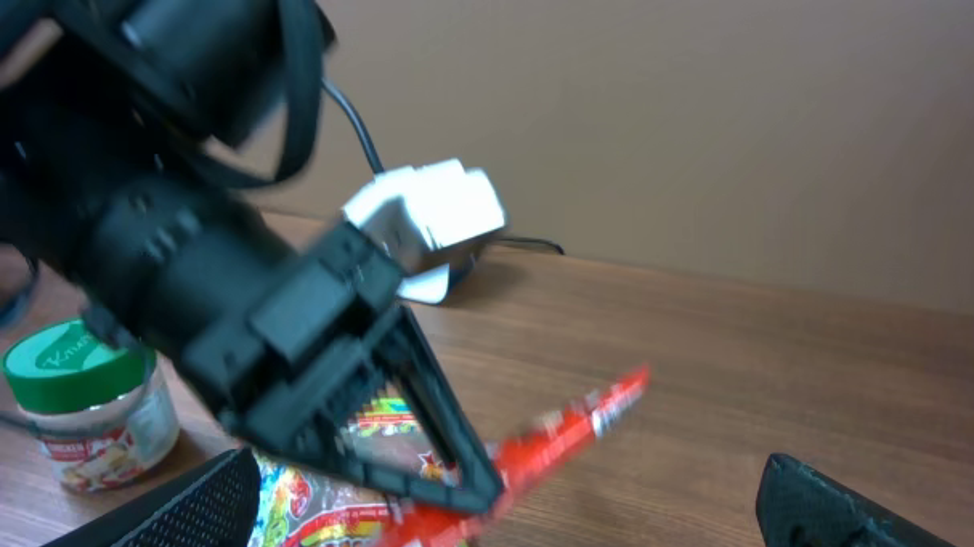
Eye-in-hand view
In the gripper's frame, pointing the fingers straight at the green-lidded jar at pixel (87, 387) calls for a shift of 22.3 cm to the left and 9.0 cm down.
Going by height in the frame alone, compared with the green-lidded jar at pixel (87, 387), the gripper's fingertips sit lower.
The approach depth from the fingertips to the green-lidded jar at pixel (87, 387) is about 15.1 cm.
